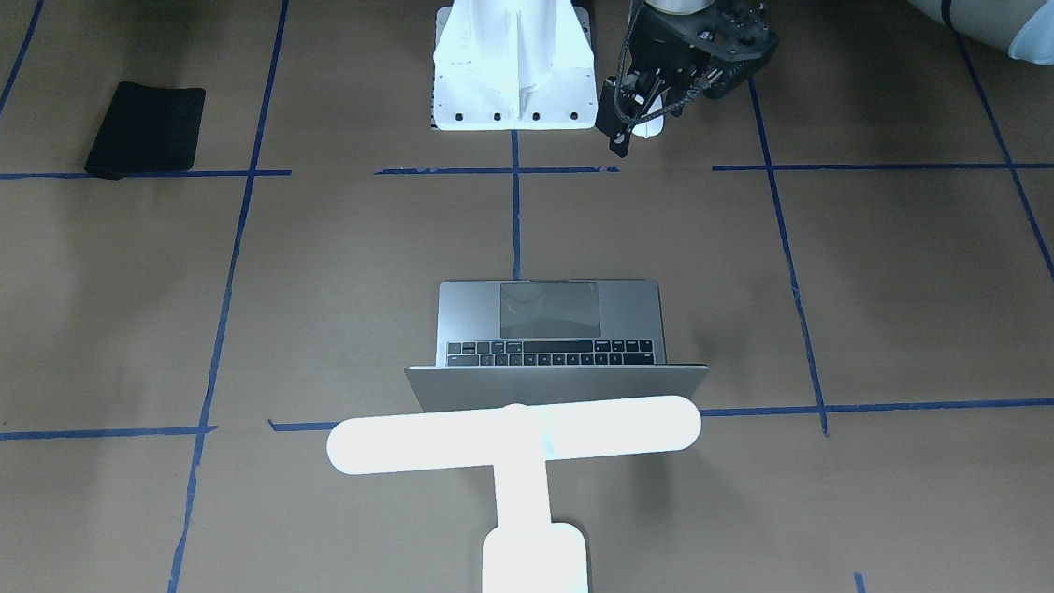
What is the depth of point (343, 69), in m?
1.07
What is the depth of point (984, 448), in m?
0.85
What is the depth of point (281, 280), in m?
0.90
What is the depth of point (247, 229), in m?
0.93
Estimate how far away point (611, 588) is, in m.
0.76
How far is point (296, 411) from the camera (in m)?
0.83
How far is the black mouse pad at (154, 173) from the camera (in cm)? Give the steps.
Real size ≈ 11.6 cm
Edge pixels: (114, 180), (193, 166)
Size in the image = sqrt((193 - 114)^2 + (180 - 166)^2) = 80 px
Focal length ≈ 650 px
Depth = focal length * real size / size in the image = 650 * 11.6 / 80 = 94.2 cm
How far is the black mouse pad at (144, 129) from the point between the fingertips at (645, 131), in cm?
79.5
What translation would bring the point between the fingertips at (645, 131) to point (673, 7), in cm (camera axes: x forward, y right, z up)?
-17.3, 0.2, 4.8
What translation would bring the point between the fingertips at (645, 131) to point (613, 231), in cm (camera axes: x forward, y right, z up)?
24.8, -1.7, -6.8
